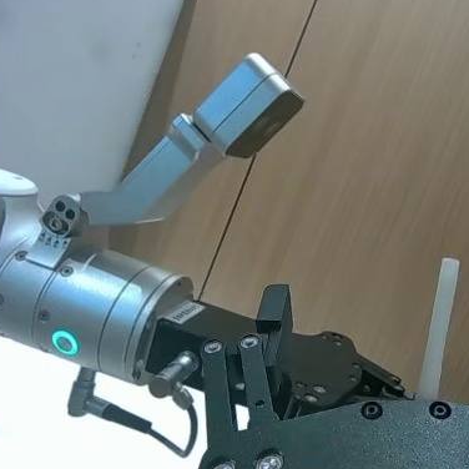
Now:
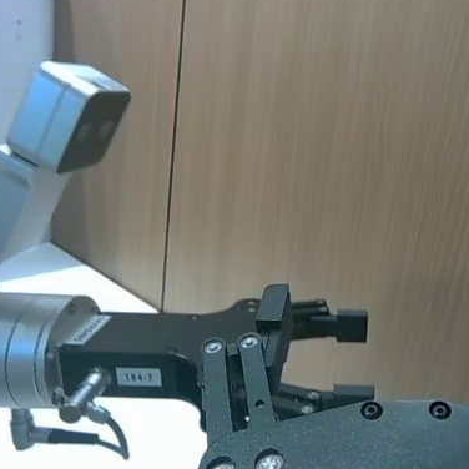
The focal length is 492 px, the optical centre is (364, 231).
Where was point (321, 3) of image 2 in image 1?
[419, 89]
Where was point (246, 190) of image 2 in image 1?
[303, 238]
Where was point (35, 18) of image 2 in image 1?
[152, 43]
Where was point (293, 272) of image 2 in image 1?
[329, 326]
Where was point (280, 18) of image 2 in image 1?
[377, 93]
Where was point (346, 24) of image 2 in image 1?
[438, 112]
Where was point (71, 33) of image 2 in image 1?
[179, 62]
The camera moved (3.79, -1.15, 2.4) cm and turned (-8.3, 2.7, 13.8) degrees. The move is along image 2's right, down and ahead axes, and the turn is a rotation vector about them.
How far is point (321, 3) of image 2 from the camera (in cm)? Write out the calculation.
Same point in image 1: (419, 89)
Lens distortion: small
With the camera's turn undone = (419, 89) rotated by (8.3, -2.7, -13.8) degrees = (352, 2)
Disparity in x = 352 − 321 = 31 px
Pixels from centre = 352 − 364 = -12 px
Depth = (focal length × move right − pixels from centre × move ahead) / disparity = (492 × 3.79 − (-12) × 2.4) / 31 = (1864.68 − (-28.8)) / 31 = 1893.48 / 31 = 61.1 cm
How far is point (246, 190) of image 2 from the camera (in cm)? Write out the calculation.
Same point in image 1: (303, 238)
Lens distortion: small
With the camera's turn undone = (303, 238) rotated by (8.3, -2.7, -13.8) degrees = (274, 184)
Disparity in x = 274 − 246 = 28 px
Pixels from centre = 274 − 364 = -90 px
Depth = (focal length × move right − pixels from centre × move ahead) / disparity = (492 × 3.79 − (-90) × 2.4) / 28 = (1864.68 − (-216)) / 28 = 2080.68 / 28 = 74.3 cm
